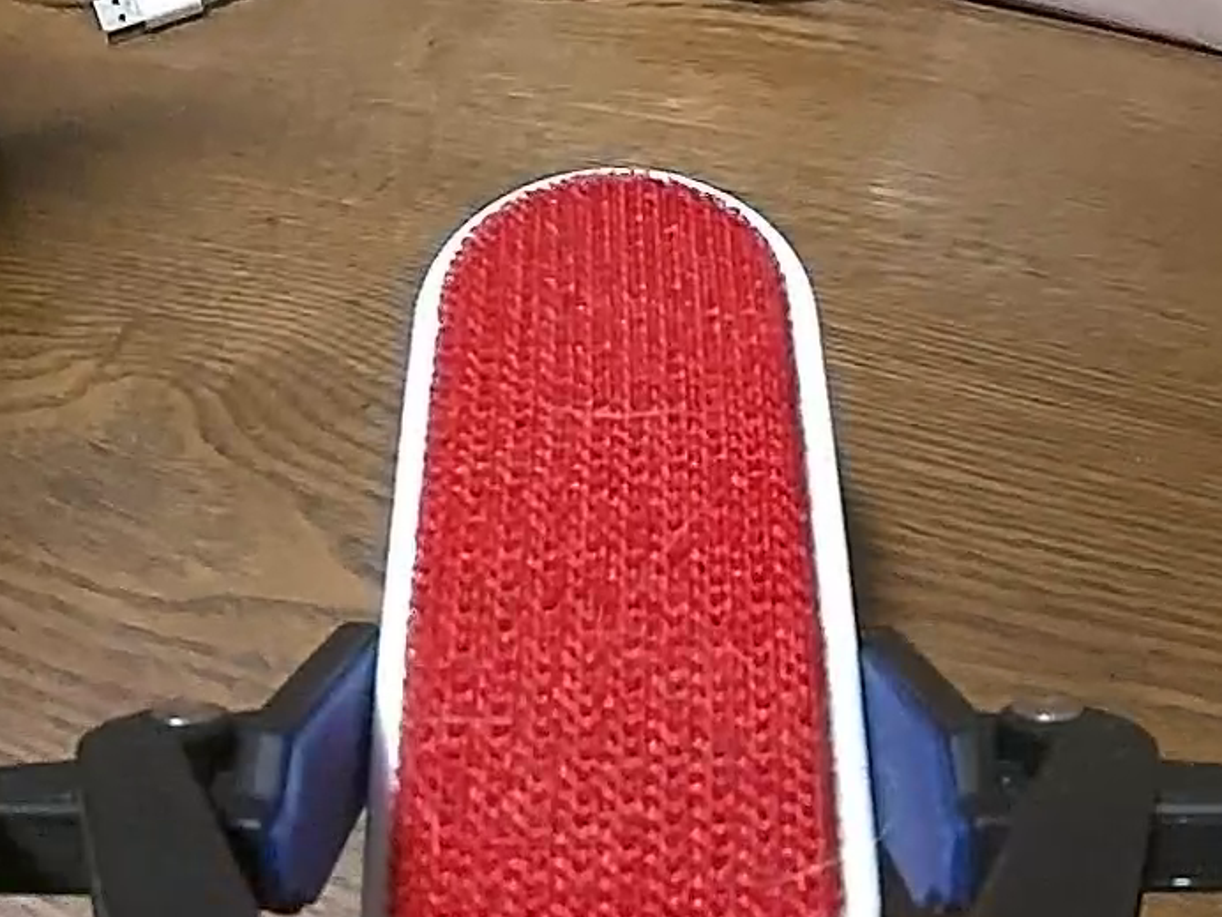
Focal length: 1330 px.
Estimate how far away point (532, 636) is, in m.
0.14
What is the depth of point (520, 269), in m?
0.17
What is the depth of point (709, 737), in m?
0.13
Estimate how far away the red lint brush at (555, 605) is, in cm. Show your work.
True span ~ 5.0 cm
Endpoints: (384, 605), (853, 605)
Span in the image = 853 - 384 = 469 px
Depth = focal length * true span / span in the image = 1330 * 5.0 / 469 = 14.2 cm
